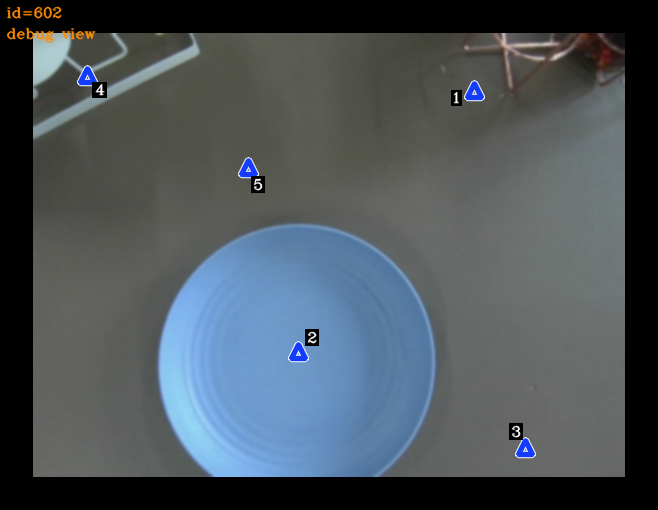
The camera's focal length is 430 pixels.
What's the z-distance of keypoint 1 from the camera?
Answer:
Approx. 40.1cm
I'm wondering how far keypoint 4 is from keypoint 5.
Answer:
Approx. 16.6cm
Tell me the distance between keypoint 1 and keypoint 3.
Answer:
Approx. 32.6cm
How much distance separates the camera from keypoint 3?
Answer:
Approx. 37.8cm
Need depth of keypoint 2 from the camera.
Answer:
Approx. 37.5cm
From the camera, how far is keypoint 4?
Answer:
Approx. 38.4cm
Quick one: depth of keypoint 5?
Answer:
Approx. 38.7cm
